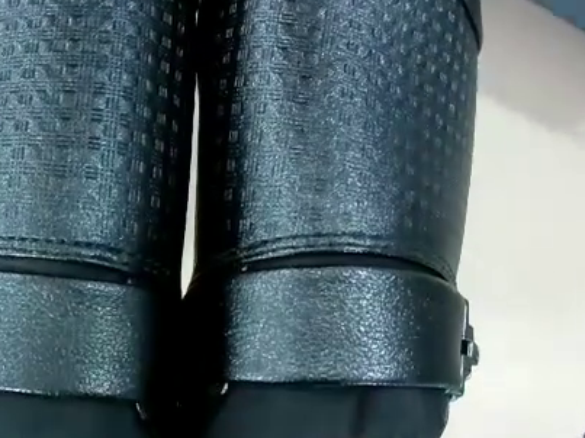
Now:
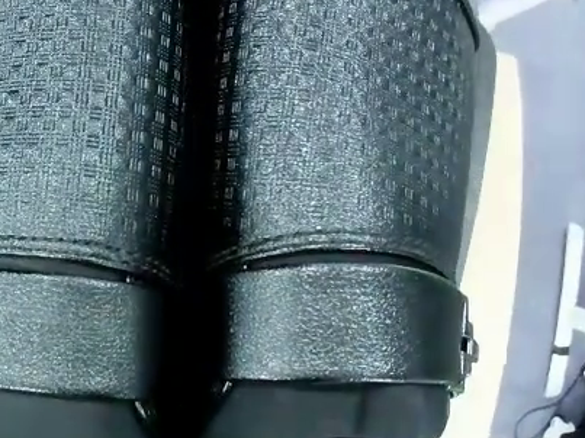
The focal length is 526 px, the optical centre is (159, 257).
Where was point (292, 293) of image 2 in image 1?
moved
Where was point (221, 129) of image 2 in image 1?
moved
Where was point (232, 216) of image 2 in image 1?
moved
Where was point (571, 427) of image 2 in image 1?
out of view
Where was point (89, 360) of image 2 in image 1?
moved
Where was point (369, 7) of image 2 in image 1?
moved
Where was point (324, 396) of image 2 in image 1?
moved
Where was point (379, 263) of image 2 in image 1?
moved
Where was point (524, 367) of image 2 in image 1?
out of view
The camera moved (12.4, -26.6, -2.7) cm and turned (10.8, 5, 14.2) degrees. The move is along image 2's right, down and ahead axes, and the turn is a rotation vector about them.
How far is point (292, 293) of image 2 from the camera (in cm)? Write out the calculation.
In image 1: it moved, so can't triangulate
Depth by eye ~ 9.4 cm
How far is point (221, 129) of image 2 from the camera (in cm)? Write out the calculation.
In image 1: it moved, so can't triangulate
Depth by eye ~ 10.8 cm
